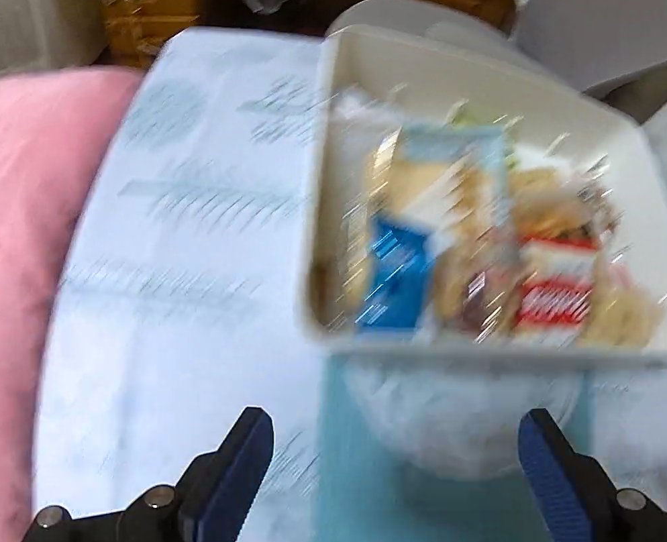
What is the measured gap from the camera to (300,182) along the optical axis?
0.33m

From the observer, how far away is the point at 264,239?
1.000 ft

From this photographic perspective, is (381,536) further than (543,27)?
No

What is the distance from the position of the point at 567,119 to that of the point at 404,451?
1.134ft

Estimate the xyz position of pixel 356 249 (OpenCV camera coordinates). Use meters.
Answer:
(0.015, -0.014, 0.263)

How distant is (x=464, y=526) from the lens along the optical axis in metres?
0.24

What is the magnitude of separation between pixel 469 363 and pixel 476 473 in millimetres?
83

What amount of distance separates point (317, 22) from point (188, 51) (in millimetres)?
1225

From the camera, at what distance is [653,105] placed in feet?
1.51

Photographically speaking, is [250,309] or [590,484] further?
[250,309]

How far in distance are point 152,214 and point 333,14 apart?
4.660 ft

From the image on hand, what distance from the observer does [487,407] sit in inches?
11.00

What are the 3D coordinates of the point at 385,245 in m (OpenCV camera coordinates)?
(0.030, -0.015, 0.241)

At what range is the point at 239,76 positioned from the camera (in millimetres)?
368

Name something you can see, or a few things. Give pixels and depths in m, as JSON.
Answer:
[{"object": "snacks", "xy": [481, 251], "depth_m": 0.246}, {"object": "white tray", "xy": [327, 76], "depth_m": 0.264}, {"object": "red-and-white packet", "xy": [555, 298], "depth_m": 0.240}, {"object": "grey office chair", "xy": [629, 9], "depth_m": 0.453}, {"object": "blue wrapper", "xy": [394, 274], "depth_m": 0.237}]

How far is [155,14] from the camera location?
3.231 feet

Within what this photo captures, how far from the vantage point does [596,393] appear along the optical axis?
0.30 meters

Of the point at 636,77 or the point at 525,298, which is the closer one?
the point at 525,298
